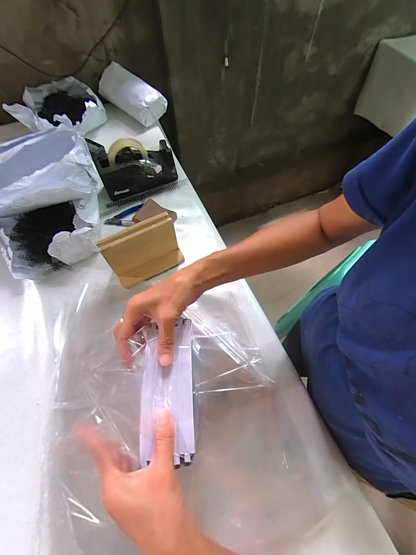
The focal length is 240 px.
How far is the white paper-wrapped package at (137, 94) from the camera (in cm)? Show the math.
Endpoints: (102, 73), (162, 116)
Physical size ~ 25.5 cm
Size in the image = sqrt((162 - 102)**2 + (116 - 73)**2) = 74 px
Distance from the camera = focal length * physical size / size in the image = 240 * 25.5 / 74 = 82.7 cm
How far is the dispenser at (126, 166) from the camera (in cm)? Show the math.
Endpoints: (96, 169), (176, 169)
Physical size ~ 21.6 cm
Size in the image = 176 - 96 = 80 px
Distance from the camera = focal length * physical size / size in the image = 240 * 21.6 / 80 = 64.8 cm
